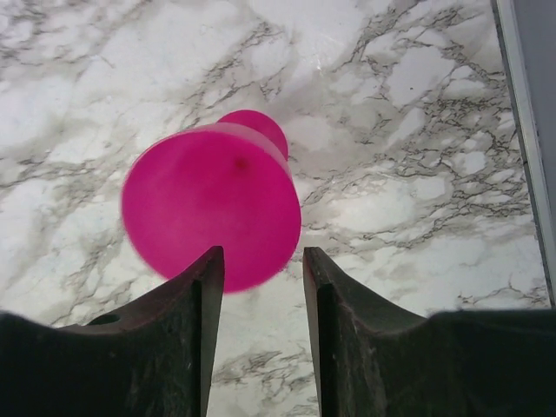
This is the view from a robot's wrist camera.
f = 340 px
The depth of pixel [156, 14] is 28 cm.
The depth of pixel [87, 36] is 28 cm.
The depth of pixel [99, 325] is 7 cm.
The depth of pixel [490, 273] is 35 cm.
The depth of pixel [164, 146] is 15 cm.
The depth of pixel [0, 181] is 32 cm.
